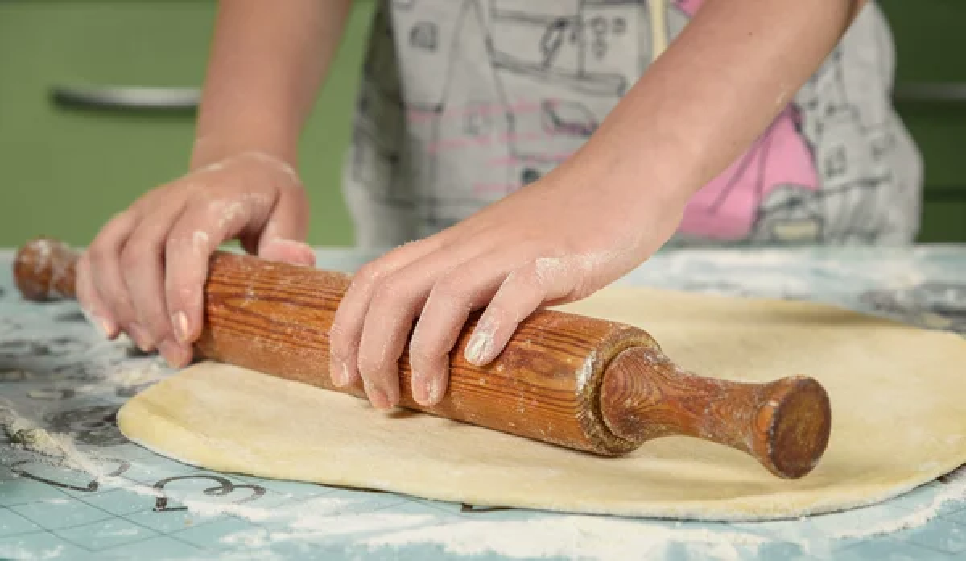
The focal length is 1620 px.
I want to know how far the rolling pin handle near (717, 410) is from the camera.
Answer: I'd estimate 24.0 in.
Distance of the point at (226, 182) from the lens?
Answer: Depth: 33.7 in.
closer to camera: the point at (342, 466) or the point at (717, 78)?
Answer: The point at (342, 466), it seems.
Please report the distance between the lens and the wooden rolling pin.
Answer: Looks like 26.2 in.
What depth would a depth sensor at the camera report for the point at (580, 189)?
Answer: That's 28.1 in.
